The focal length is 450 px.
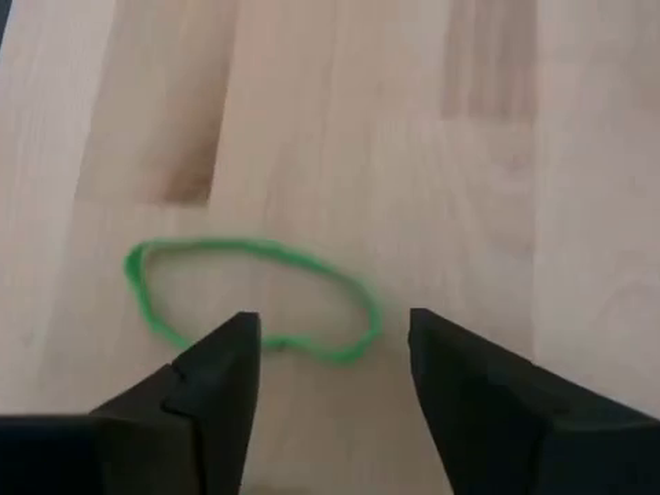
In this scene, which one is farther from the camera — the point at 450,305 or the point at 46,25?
the point at 46,25

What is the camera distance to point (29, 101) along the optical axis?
15.0 centimetres

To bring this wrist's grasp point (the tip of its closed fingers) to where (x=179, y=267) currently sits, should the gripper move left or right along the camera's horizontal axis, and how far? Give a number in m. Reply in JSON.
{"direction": "left", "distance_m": 0.047}

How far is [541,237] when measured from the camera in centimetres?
12.6

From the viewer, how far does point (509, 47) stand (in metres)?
0.14

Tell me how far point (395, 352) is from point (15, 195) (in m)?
0.14

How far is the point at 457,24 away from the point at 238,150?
0.08m

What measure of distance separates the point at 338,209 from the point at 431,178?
0.092ft

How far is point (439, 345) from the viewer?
0.09 metres

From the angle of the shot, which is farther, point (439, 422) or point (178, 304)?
point (178, 304)

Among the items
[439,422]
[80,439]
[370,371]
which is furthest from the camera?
[370,371]

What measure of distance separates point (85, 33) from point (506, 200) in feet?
0.50

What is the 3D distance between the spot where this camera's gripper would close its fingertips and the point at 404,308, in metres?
0.03

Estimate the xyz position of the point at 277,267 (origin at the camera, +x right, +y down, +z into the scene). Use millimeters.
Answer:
(-16, 6, 131)

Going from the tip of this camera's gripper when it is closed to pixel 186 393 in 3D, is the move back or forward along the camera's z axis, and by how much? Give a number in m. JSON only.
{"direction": "back", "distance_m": 0.046}

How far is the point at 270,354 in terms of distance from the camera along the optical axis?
0.13 metres

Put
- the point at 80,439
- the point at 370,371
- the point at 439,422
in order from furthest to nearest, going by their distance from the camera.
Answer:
the point at 370,371 > the point at 439,422 > the point at 80,439

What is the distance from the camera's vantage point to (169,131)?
0.467 ft

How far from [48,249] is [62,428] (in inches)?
5.05

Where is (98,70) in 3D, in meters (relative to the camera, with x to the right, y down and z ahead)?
(-0.081, -0.062, 0.149)

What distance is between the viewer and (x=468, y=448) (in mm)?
78

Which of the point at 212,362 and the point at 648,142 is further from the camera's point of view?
the point at 648,142

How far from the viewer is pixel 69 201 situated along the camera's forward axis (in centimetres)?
14.1

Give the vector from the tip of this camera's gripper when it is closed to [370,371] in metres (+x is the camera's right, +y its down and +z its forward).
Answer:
(0.010, 0.015, 0.014)

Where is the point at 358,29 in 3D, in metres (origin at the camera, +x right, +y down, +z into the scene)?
(0.009, -0.069, 0.143)

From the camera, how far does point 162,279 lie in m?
0.13

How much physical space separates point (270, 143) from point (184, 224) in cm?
3.7
